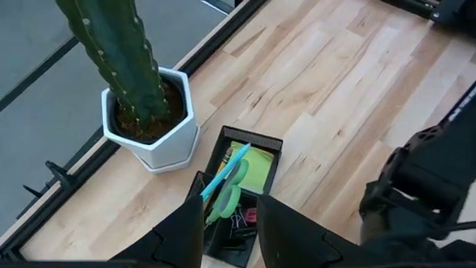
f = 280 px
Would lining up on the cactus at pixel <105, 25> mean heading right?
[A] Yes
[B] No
[B] No
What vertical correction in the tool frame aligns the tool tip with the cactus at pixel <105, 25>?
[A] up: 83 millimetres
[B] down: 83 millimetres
[A] up: 83 millimetres
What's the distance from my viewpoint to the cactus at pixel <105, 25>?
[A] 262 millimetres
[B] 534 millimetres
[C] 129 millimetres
[A] 262 millimetres
